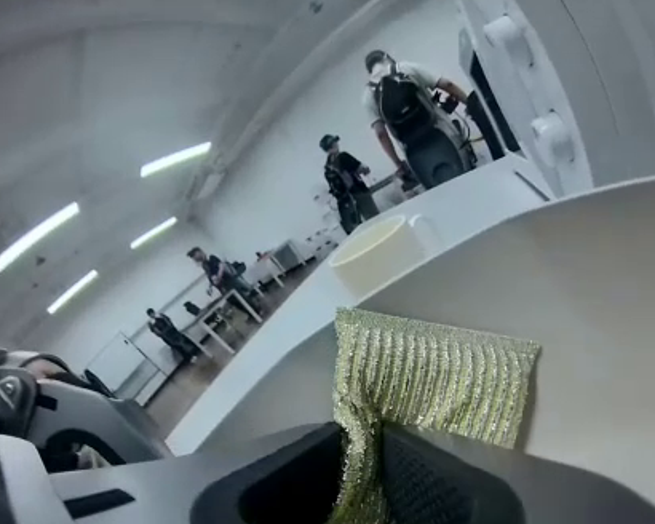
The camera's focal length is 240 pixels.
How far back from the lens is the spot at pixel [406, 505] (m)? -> 0.060 metres
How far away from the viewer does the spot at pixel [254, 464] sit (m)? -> 0.059 metres
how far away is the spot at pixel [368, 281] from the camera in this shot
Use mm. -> 196 millimetres
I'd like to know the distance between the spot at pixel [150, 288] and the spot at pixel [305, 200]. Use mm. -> 3699 millimetres
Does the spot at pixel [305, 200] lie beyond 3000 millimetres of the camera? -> yes
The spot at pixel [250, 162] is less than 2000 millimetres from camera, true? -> no
